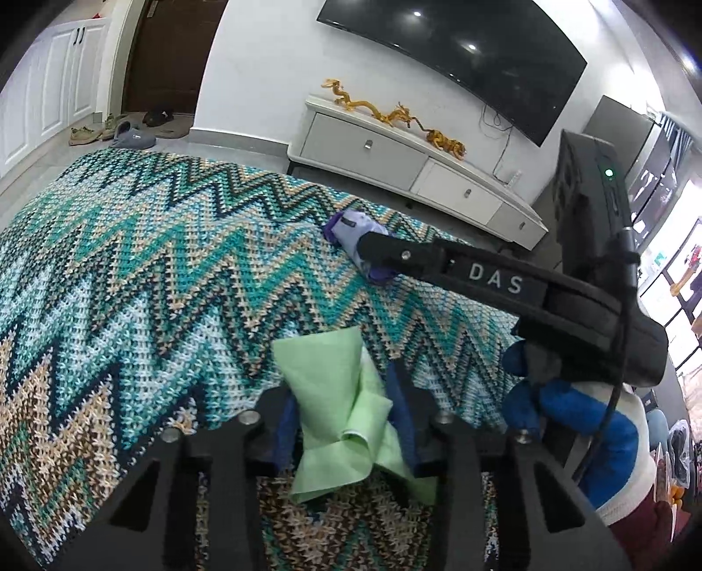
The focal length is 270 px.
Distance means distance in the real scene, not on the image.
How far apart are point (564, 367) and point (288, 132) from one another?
1539 millimetres

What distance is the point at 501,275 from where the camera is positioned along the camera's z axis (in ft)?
0.272

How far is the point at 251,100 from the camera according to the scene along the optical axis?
1072 mm

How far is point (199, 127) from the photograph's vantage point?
3.709 feet

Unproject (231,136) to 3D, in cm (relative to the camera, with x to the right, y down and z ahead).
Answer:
(-64.0, -87.9, 120.3)

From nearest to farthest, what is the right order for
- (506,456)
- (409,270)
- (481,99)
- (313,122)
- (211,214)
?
(506,456) → (409,270) → (211,214) → (313,122) → (481,99)

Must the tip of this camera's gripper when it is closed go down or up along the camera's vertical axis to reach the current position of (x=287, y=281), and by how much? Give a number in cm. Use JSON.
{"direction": "up", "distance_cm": 4.3}

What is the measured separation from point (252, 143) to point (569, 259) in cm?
155.6

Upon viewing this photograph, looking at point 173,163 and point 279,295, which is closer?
point 279,295

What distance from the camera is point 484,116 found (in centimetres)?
121.9

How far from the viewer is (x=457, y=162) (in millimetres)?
1234

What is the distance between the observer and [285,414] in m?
0.085

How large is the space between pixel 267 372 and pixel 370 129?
1205mm

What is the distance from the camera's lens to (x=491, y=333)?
198mm

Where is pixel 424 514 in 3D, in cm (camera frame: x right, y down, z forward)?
(3.6, 10.2, 9.2)

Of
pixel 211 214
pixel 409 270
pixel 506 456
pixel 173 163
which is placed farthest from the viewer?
pixel 173 163

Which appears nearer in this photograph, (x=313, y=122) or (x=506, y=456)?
(x=506, y=456)

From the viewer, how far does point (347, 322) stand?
150mm

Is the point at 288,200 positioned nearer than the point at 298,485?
No

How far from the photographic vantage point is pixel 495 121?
1.237 metres

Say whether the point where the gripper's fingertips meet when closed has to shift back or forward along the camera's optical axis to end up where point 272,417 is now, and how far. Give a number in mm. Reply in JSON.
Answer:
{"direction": "back", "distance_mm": 49}

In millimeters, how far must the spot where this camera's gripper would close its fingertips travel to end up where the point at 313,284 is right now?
54

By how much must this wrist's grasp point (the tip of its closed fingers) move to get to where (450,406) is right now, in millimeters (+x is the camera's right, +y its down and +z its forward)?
(60, 29, 8)

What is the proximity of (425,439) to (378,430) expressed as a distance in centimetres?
2.1

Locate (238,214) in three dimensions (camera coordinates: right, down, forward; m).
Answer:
(-0.077, -0.058, 0.175)

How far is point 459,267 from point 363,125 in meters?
1.181

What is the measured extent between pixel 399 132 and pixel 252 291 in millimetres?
1274
